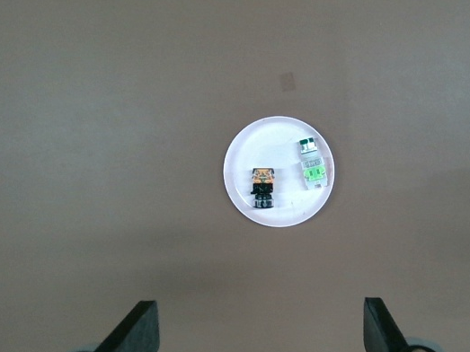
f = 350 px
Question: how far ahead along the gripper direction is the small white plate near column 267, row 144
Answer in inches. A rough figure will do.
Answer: 17 inches.

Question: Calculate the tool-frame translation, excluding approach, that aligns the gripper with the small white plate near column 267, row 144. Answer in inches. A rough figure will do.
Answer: Left 1 inch and up 3 inches.

